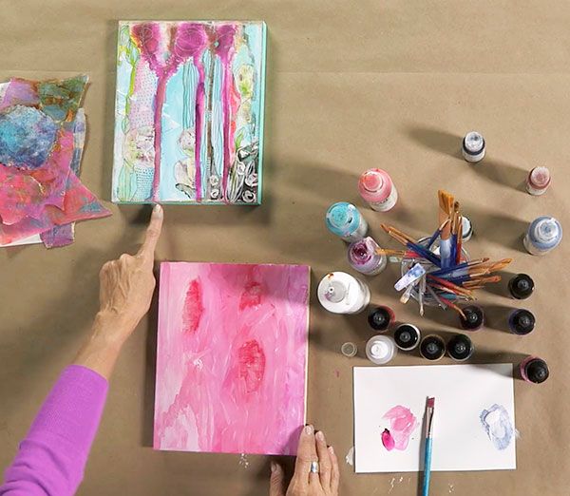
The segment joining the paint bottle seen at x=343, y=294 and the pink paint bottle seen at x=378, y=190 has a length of 13.5 cm.
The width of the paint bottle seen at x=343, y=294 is 6.5 cm.
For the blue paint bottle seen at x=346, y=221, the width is 4.1 cm.
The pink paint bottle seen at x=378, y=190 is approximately 4.1 cm in width.
